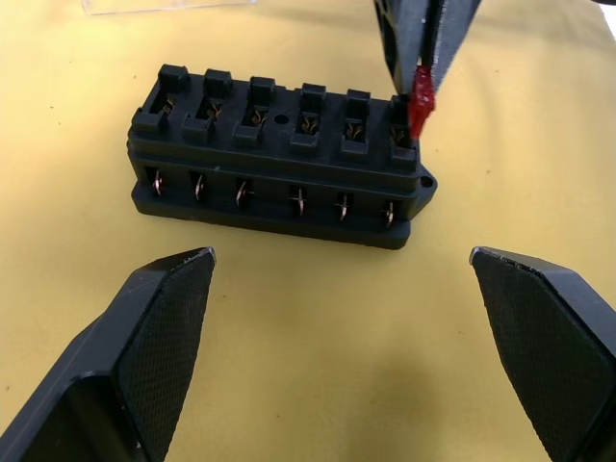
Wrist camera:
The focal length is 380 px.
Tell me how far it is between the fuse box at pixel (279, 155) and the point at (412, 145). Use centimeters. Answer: 4.2 cm
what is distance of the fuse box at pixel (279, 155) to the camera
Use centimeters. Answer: 11.9 cm
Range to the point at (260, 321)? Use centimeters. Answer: 11.5 cm
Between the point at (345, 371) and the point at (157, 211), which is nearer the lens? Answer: The point at (345, 371)
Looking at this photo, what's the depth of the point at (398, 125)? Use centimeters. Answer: 12.5 cm
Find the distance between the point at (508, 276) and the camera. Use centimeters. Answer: 8.4 cm
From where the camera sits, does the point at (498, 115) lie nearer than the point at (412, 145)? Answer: No
